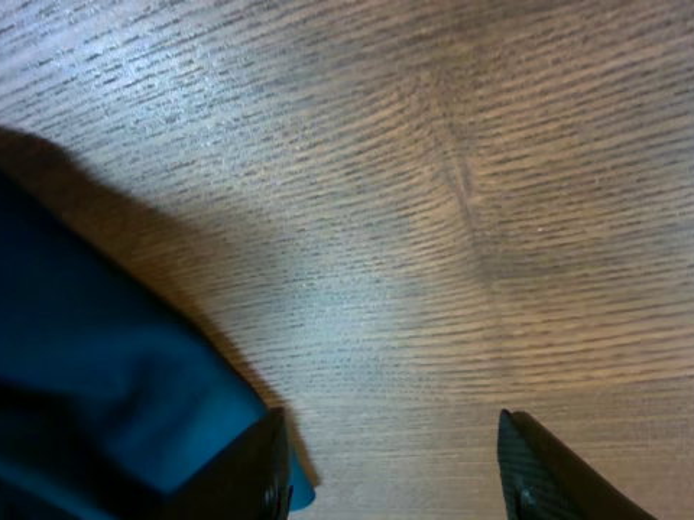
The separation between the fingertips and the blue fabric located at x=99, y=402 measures 14 centimetres.
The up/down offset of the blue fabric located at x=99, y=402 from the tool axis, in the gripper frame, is 5 centimetres down.
